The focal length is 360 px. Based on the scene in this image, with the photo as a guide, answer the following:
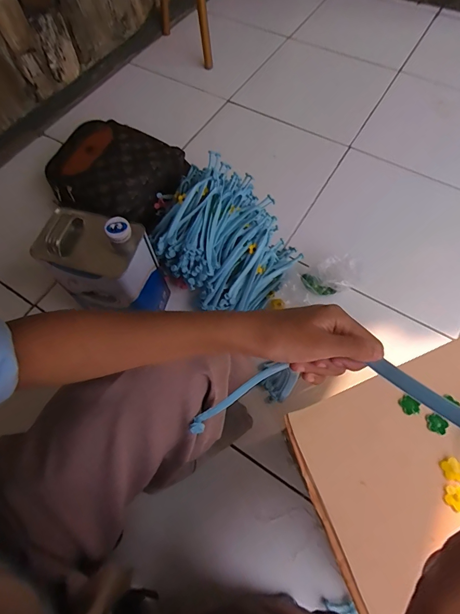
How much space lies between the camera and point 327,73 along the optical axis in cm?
102.2

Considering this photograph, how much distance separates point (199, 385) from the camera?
336 millimetres

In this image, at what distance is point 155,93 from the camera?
0.907 meters

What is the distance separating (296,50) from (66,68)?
70.5 centimetres

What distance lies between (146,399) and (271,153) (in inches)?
30.37

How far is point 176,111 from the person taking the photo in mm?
932

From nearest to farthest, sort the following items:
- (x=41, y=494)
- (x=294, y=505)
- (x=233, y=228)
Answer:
(x=41, y=494), (x=294, y=505), (x=233, y=228)

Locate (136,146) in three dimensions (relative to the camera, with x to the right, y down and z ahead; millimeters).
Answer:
(-201, -347, 740)

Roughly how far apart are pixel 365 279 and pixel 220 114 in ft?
2.064

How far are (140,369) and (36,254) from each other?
13.72 inches

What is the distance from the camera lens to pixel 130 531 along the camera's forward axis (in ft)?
2.001

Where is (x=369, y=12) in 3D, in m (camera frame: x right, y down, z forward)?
(0.474, -1.001, 1.122)

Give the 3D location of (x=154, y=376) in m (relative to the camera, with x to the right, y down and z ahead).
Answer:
(-0.067, 0.060, 0.327)

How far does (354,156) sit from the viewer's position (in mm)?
919

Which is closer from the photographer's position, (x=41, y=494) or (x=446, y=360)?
(x=41, y=494)

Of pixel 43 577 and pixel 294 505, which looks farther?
pixel 294 505

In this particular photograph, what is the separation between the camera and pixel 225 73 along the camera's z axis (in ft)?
3.430

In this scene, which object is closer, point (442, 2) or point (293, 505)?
point (293, 505)

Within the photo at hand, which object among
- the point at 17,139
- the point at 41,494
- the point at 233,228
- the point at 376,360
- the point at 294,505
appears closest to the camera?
the point at 376,360

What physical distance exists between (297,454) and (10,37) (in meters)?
1.034

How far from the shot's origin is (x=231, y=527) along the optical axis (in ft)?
2.057

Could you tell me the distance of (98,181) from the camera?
726 mm

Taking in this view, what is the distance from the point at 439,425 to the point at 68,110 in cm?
113.9
